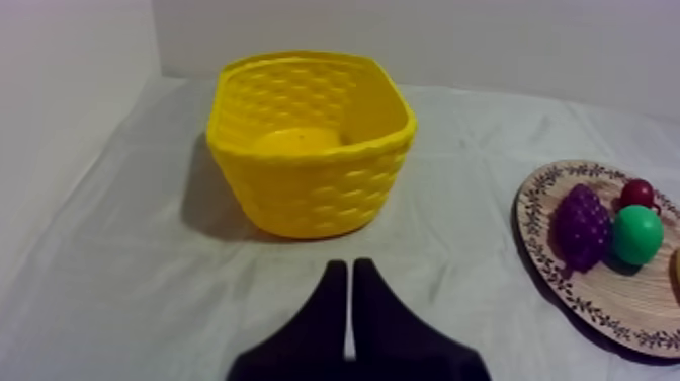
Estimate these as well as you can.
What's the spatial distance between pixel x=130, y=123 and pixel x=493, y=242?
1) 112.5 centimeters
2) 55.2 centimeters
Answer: 2
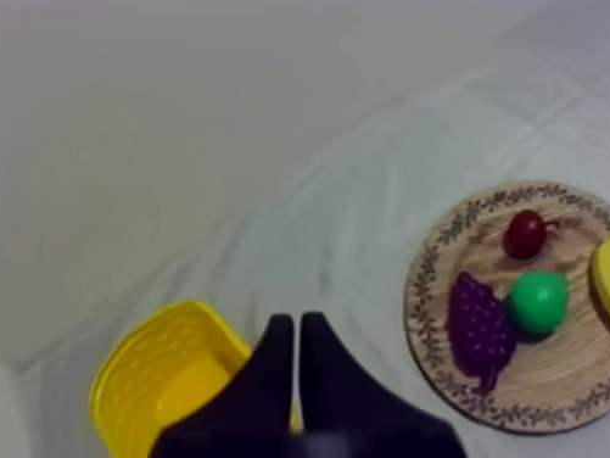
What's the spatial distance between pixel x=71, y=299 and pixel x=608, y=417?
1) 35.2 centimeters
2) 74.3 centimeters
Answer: 2
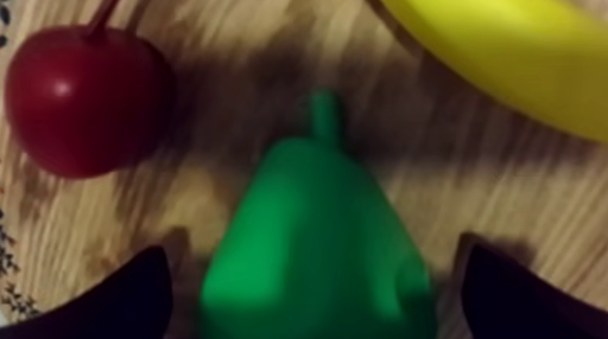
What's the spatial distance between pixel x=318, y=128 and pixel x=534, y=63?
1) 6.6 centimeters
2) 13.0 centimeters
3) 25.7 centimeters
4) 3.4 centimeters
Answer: 1
